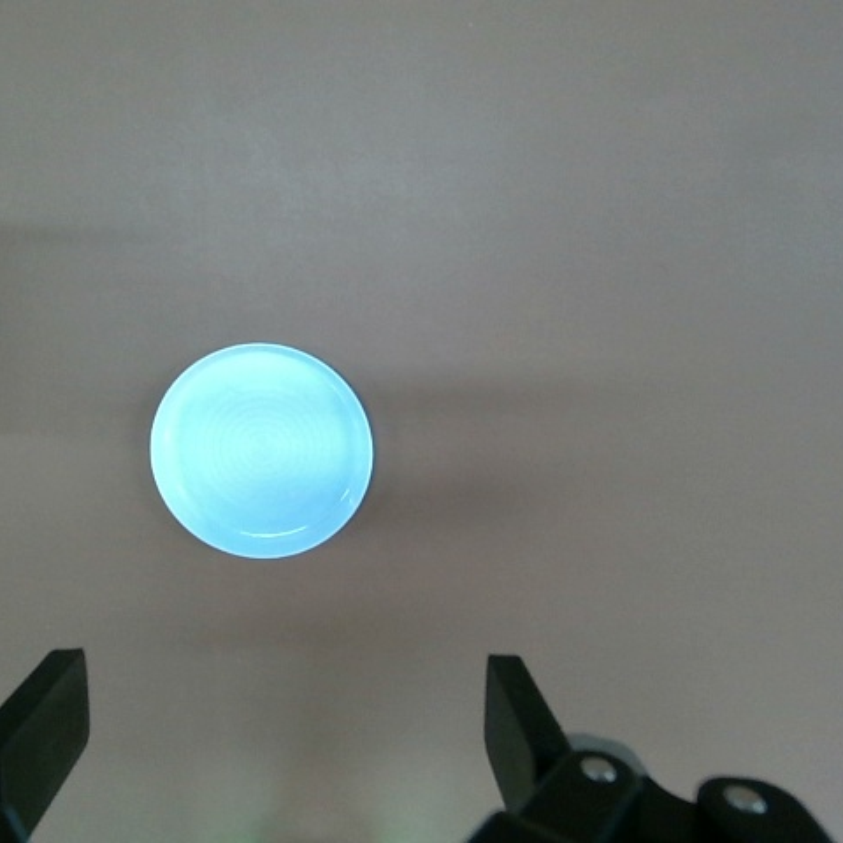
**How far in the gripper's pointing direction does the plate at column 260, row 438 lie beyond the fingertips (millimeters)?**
423 millimeters

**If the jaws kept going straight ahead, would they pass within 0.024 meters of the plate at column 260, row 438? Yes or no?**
no

